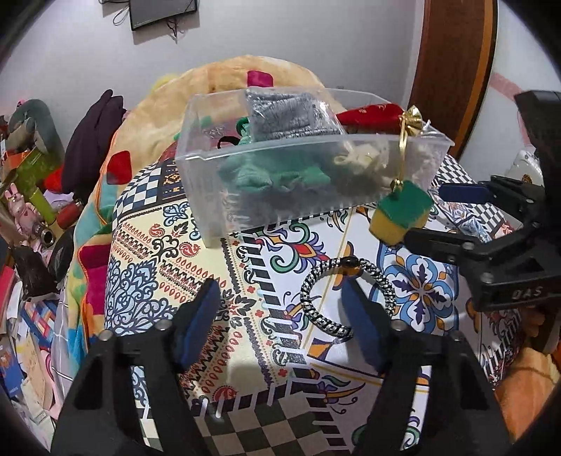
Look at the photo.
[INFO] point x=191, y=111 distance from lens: 0.16m
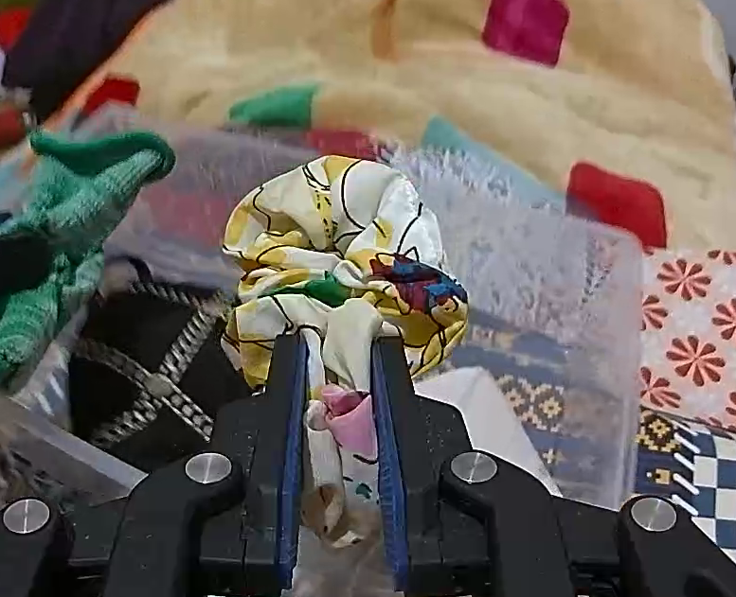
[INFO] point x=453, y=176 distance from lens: 0.39m
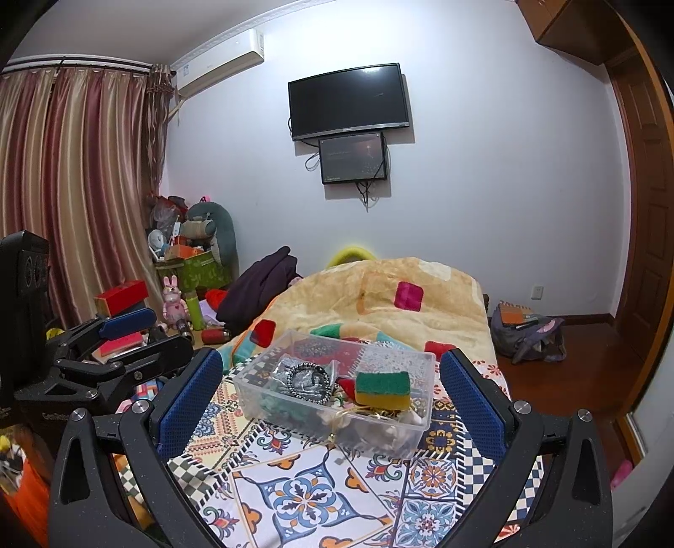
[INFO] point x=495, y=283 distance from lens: 1.45m
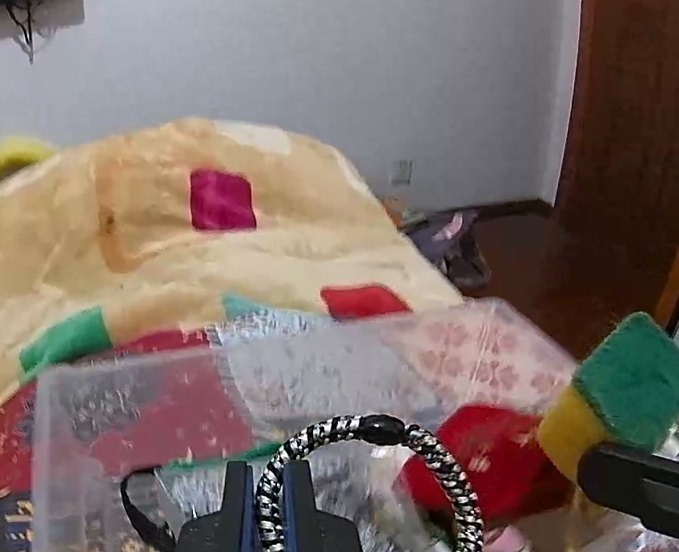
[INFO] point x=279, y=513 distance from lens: 0.11m
